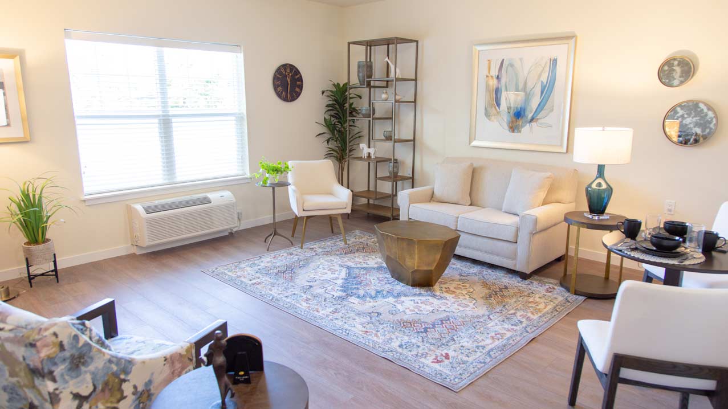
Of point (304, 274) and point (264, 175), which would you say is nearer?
point (304, 274)

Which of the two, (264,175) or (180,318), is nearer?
(180,318)

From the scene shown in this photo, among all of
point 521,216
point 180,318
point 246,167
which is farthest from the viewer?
point 246,167

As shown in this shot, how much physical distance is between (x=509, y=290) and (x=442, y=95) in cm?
258

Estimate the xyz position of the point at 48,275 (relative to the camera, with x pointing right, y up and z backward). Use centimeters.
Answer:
(-268, -61, -401)

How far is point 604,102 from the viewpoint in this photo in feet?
13.9

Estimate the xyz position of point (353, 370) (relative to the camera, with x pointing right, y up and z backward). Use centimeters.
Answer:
(-6, -94, -267)

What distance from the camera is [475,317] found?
130 inches

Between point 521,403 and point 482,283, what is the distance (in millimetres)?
1591

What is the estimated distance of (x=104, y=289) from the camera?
379 cm

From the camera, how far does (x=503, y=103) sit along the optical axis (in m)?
4.92

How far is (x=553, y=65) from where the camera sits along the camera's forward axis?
4492 millimetres

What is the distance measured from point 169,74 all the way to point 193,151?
0.83 m

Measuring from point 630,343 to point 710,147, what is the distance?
9.04 ft

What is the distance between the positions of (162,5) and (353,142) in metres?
2.81

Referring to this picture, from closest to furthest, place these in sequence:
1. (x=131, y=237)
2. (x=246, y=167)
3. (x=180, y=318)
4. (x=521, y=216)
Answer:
(x=180, y=318)
(x=521, y=216)
(x=131, y=237)
(x=246, y=167)

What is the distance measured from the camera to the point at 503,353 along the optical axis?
9.32 ft

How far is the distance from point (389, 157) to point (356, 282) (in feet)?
8.24

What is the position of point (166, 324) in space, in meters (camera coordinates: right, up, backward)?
(-1.34, -0.81, -3.20)

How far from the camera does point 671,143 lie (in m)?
3.90

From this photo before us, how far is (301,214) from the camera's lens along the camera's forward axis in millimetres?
4801

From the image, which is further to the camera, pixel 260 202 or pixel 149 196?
pixel 260 202

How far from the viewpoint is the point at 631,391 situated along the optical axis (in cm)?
247
